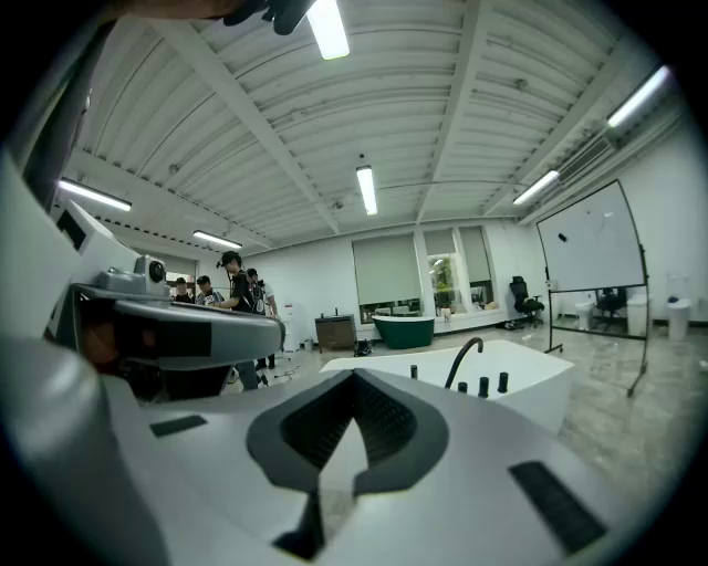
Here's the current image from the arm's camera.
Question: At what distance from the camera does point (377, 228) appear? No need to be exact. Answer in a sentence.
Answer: The picture puts point (377, 228) at a depth of 400 centimeters.

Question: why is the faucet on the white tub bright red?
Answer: it's actually black, not red.

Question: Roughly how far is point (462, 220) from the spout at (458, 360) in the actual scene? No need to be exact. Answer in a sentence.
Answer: The distance separating point (462, 220) and the spout at (458, 360) is roughly 443 centimeters.

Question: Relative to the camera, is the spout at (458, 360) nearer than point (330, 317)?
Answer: Yep.

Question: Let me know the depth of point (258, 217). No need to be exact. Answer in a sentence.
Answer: The estimated depth of point (258, 217) from the camera is 293 centimeters.

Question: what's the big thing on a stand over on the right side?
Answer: it's a whiteboard on a wheeled frame.

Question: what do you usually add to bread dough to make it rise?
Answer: yeast

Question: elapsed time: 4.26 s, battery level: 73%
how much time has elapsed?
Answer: 4.26 s

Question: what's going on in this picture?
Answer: it's a fisheye view past a gray gripper into a bright white room with bathtubs, a whiteboard on a stand and a few people standing on the left.

